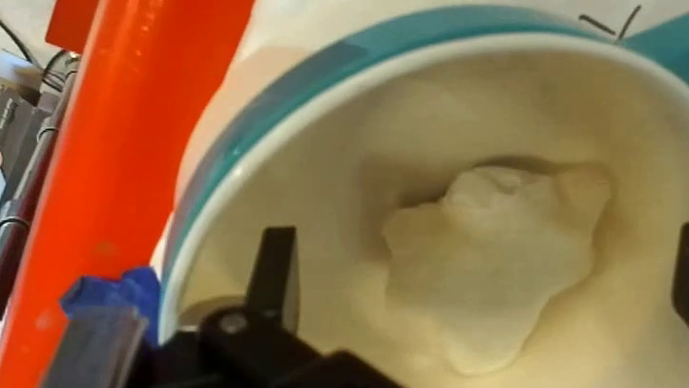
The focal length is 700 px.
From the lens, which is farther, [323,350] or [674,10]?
[674,10]

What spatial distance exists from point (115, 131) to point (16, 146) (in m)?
0.913

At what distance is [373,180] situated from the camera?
0.179 meters

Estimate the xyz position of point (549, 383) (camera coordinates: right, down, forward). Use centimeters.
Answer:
(5.9, 5.4, 20.1)

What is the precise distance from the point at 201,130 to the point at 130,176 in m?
0.024

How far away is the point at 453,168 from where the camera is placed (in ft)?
0.597

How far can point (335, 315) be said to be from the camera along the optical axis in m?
0.191

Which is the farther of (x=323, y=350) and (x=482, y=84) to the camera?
(x=482, y=84)

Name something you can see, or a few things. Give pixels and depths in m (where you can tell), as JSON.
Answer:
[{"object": "doll", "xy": [495, 262], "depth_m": 0.185}, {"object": "pot", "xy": [460, 21]}, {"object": "chest", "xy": [135, 90], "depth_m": 0.177}]

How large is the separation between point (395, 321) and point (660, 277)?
71 mm

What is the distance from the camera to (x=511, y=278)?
189mm

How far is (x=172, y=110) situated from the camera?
179 mm

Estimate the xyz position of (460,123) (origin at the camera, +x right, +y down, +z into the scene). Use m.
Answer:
(0.029, -0.017, 0.172)

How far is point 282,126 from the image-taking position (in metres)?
0.128

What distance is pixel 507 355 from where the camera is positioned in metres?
0.203

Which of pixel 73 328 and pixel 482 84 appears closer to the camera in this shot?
pixel 73 328

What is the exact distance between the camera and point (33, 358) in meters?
0.208

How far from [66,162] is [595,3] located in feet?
0.478
